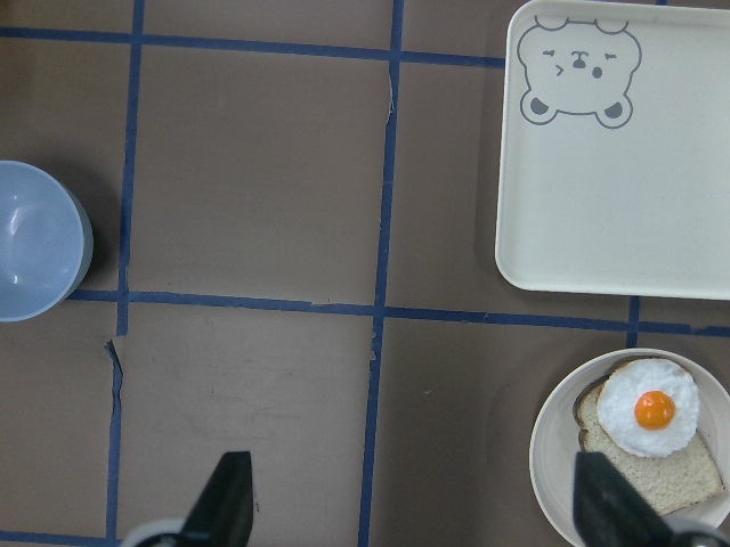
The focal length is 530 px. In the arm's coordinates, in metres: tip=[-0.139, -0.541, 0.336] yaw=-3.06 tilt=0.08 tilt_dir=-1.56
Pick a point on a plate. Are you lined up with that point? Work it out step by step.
Plate: pixel (553, 443)
Where the gripper would land: (380, 327)
Error right in the image ≈ 0.162 m
Error up in the image ≈ -0.112 m
Image right, in the arm's axes = (cos(yaw), sin(yaw)) = (cos(-3.06), sin(-3.06)) = (-0.997, -0.082)
Image up, in the arm's axes = (-sin(yaw), cos(yaw)) = (0.082, -0.997)
Move = error right × image right + error up × image up = 0.162 × (-0.997, -0.082) + (-0.112) × (0.082, -0.997) = (-0.171, 0.098) m
New position = tip + move = (-0.139, -0.541) + (-0.171, 0.098) = (-0.310, -0.443) m
Length of the move = √((-0.171)² + 0.098²) = 0.197 m
Lined up (within 0.02 m)? 0.197 ≥ 0.02, so no
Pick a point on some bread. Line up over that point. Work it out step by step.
Bread: pixel (682, 479)
Where the gripper would land: (380, 327)
Error right in the image ≈ 0.275 m
Error up in the image ≈ -0.141 m
Image right, in the arm's axes = (cos(yaw), sin(yaw)) = (cos(-3.06), sin(-3.06)) = (-0.997, -0.082)
Image up, in the arm's axes = (-sin(yaw), cos(yaw)) = (0.082, -0.997)
Move = error right × image right + error up × image up = 0.275 × (-0.997, -0.082) + (-0.141) × (0.082, -0.997) = (-0.286, 0.118) m
New position = tip + move = (-0.139, -0.541) + (-0.286, 0.118) = (-0.425, -0.423) m
Length of the move = √((-0.286)² + 0.118²) = 0.309 m
Already lined up (within 0.02 m)? 0.309 ≥ 0.02, so no
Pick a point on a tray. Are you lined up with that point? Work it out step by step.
Tray: pixel (614, 202)
Where the gripper would land: (380, 327)
Error right in the image ≈ 0.223 m
Error up in the image ≈ 0.115 m
Image right, in the arm's axes = (cos(yaw), sin(yaw)) = (cos(-3.06), sin(-3.06)) = (-0.997, -0.082)
Image up, in the arm's axes = (-sin(yaw), cos(yaw)) = (0.082, -0.997)
Move = error right × image right + error up × image up = 0.223 × (-0.997, -0.082) + 0.115 × (0.082, -0.997) = (-0.213, -0.133) m
New position = tip + move = (-0.139, -0.541) + (-0.213, -0.133) = (-0.352, -0.674) m
Length of the move = √((-0.213)² + (-0.133)²) = 0.251 m
Lined up (within 0.02 m)? 0.251 ≥ 0.02, so no
